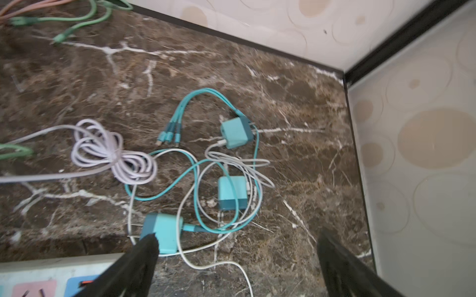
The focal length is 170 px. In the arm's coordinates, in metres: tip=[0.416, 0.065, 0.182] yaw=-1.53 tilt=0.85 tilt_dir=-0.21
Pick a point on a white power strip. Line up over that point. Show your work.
White power strip: at (53, 277)
Where the gripper would land: (207, 224)
Offset right in the picture: about -0.152 m
Offset up in the picture: about -0.043 m
Picture right, in the arm's axes = (cos(yaw), sin(yaw)) = (cos(-1.53), sin(-1.53)) = (0.041, -0.999)
Picture up, in the arm's axes = (-sin(yaw), cos(yaw)) = (0.999, 0.041)
Move = offset right * picture right + offset up * picture up = -0.152 * (0.041, -0.999) + (-0.043) * (0.999, 0.041) = (-0.049, 0.150) m
Goal = tip + move = (0.416, 0.065) + (-0.049, 0.150) = (0.367, 0.215) m
Length of the move = sqrt((-0.049)^2 + 0.150^2) = 0.158 m
Lined up before the move (within 0.02 m)? 0.158 >= 0.02, so no
